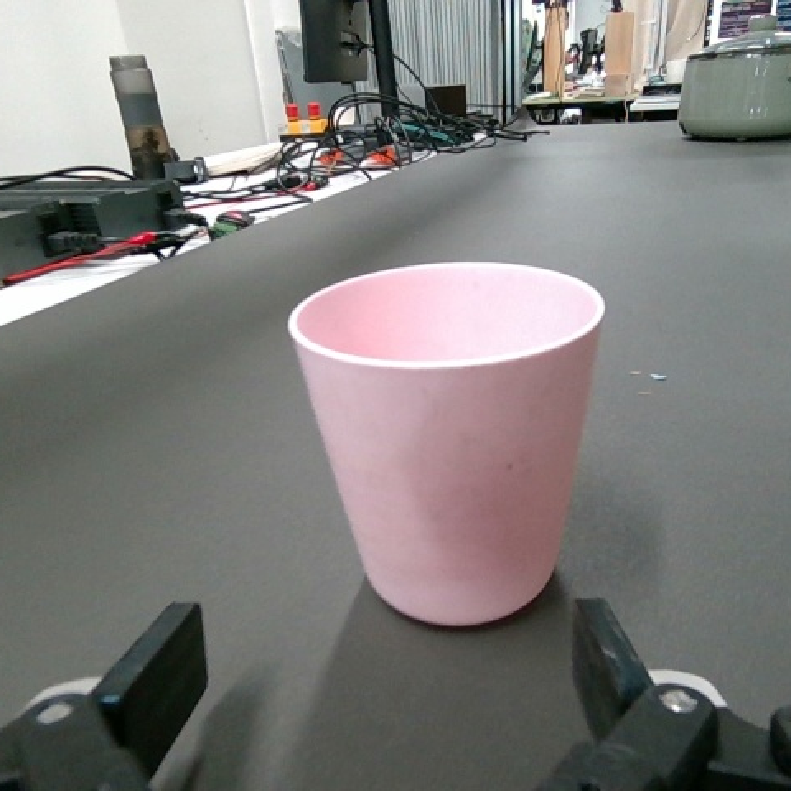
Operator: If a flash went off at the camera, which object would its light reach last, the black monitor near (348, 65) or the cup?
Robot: the black monitor
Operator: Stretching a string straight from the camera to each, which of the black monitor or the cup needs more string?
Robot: the black monitor
